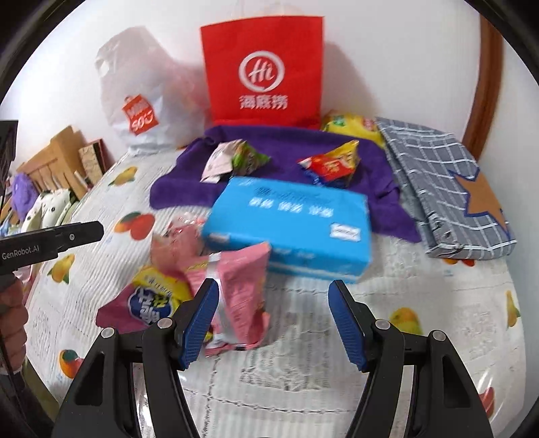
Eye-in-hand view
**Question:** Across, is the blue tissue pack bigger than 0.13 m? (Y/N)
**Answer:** N

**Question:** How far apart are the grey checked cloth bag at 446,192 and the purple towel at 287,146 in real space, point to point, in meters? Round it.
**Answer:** 0.31

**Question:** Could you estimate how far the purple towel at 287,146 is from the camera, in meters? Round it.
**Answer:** 0.38

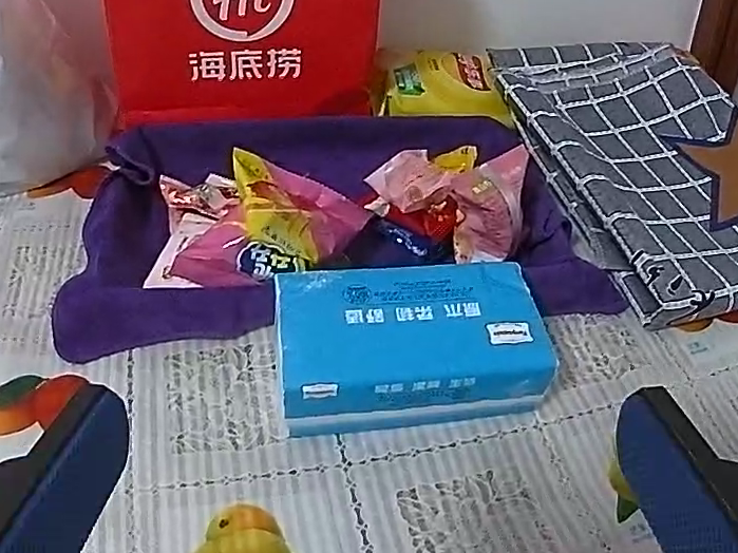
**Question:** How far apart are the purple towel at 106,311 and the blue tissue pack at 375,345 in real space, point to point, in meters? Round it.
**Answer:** 0.18

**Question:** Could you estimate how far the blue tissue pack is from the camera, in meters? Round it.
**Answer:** 0.35

